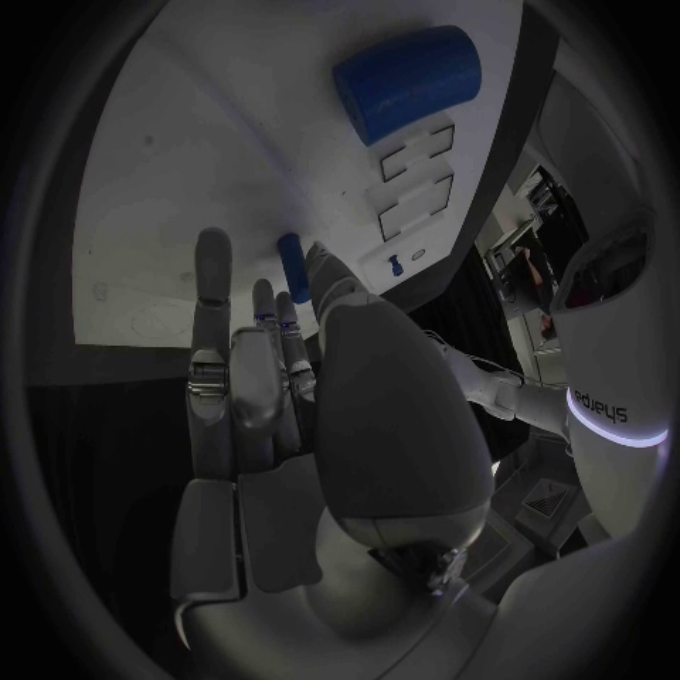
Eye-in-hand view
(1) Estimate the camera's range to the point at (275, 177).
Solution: 8.1 cm.
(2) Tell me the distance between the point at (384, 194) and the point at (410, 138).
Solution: 3.6 cm.
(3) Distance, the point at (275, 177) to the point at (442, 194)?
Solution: 13.0 cm.
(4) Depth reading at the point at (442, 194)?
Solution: 12.5 cm.
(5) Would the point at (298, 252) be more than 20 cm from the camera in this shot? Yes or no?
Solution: No.
